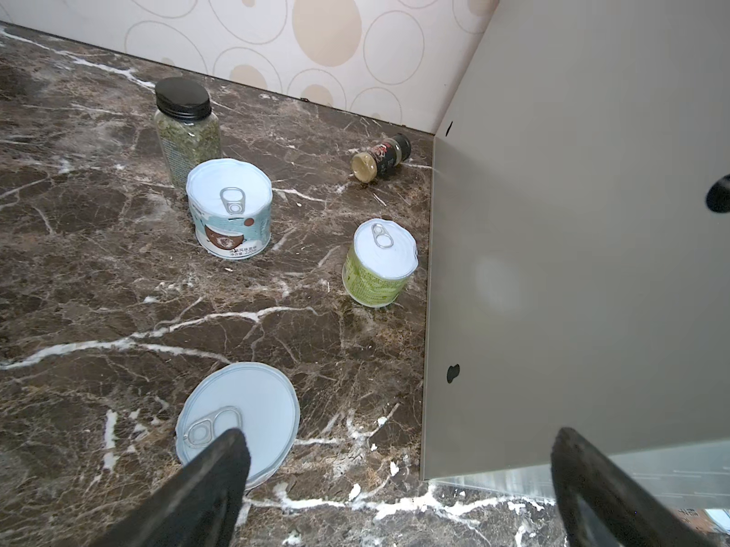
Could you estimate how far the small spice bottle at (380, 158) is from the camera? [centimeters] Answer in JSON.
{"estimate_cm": 45.2}

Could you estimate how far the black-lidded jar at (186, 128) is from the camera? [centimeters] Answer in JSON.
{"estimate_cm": 28.7}

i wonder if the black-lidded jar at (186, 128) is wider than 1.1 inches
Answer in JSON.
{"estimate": true}

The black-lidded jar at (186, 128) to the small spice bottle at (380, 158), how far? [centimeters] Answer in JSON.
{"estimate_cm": 24.1}

